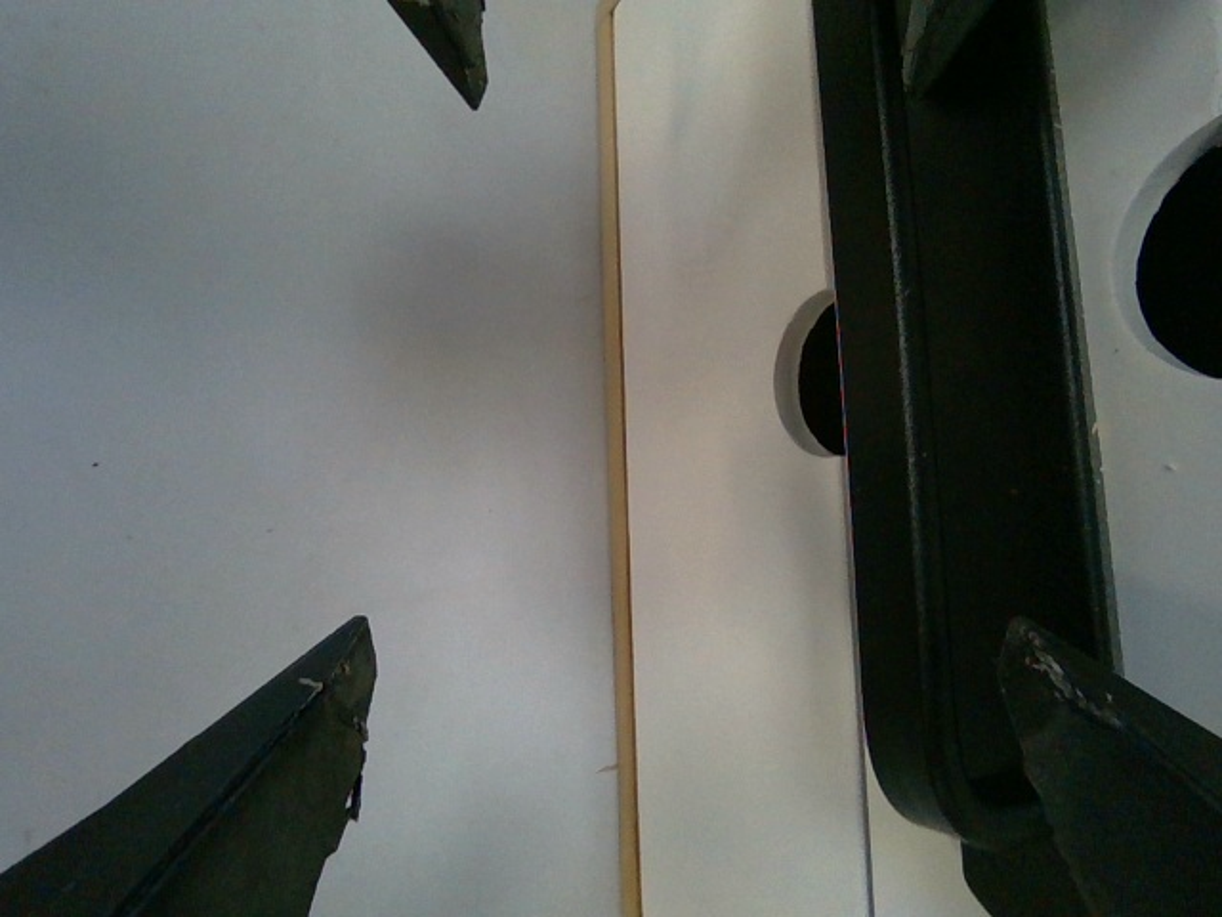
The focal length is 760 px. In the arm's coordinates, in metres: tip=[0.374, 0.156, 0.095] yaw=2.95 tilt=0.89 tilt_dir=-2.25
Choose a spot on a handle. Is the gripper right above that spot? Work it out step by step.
Handle: pixel (965, 383)
Spot straight below the gripper: (373, 639)
Gap right in the image: about 0.047 m
Gap up in the image: about 0.041 m
Image right, in the arm's axes = (cos(yaw), sin(yaw)) = (cos(2.95), sin(2.95)) = (-0.982, 0.190)
Image up, in the arm's axes = (-sin(yaw), cos(yaw)) = (-0.190, -0.982)
Move = gap right * image right + gap up * image up = 0.047 * (-0.982, 0.190) + 0.041 * (-0.190, -0.982) = (-0.054, -0.031) m
Goal = tip + move = (0.374, 0.156) + (-0.054, -0.031) = (0.320, 0.125) m
Length of the move = sqrt((-0.054)^2 + (-0.031)^2) = 0.062 m
Lined up (within 0.02 m)? 0.062 >= 0.02, so no
